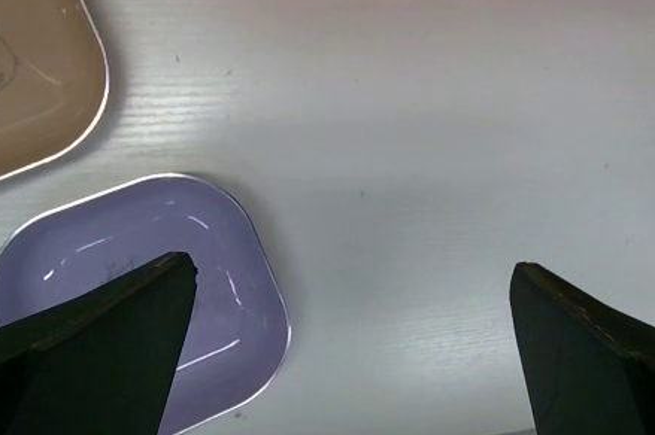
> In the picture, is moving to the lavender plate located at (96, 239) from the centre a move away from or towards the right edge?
away from
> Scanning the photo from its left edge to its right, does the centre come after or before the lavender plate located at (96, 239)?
after
